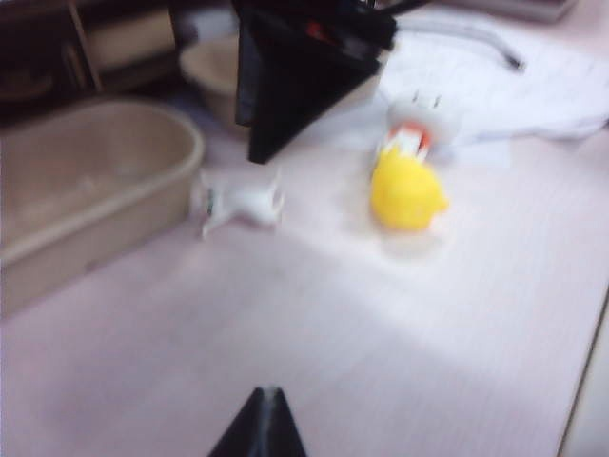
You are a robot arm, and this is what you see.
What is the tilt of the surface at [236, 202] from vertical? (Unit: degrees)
90

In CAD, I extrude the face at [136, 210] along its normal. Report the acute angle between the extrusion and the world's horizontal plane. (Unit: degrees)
17

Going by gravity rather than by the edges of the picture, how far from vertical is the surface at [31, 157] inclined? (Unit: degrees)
12

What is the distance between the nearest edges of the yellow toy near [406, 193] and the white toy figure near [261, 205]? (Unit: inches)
2.3

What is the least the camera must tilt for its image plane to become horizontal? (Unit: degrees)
47

